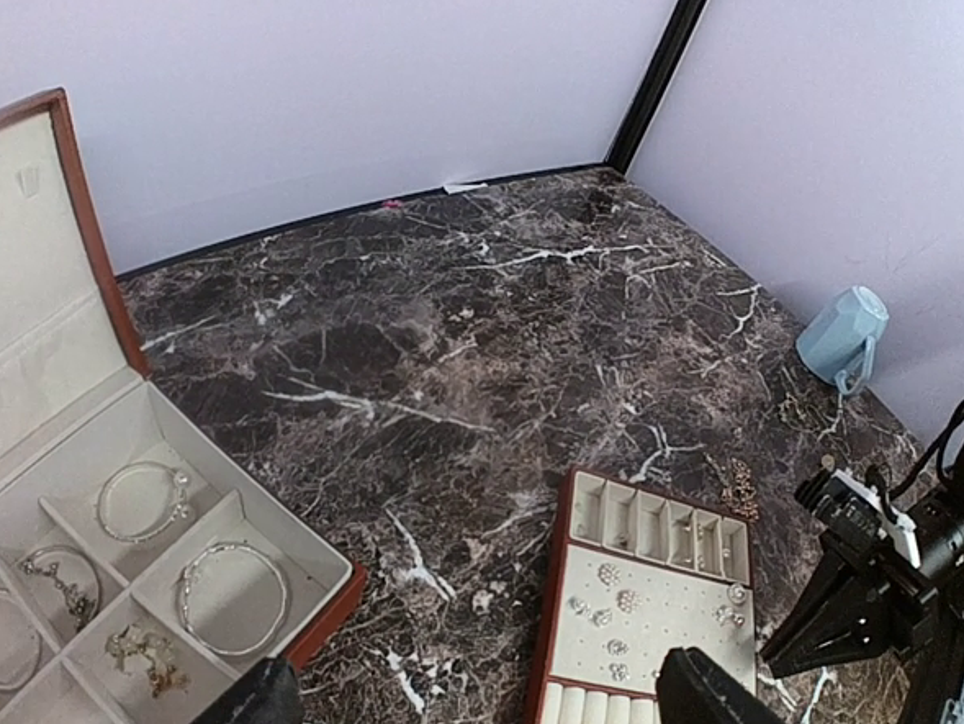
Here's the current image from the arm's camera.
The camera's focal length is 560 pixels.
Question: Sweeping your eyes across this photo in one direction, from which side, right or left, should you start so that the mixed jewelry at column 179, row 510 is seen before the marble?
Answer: Left.

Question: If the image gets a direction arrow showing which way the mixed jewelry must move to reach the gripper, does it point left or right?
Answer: Right.

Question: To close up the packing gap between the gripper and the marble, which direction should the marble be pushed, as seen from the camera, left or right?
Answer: Right.

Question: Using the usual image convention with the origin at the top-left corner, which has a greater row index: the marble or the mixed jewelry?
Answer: The mixed jewelry.

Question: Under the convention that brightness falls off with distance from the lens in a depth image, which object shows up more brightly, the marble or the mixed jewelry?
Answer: The mixed jewelry.

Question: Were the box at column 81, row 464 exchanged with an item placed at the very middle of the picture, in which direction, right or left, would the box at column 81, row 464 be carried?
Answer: Right.

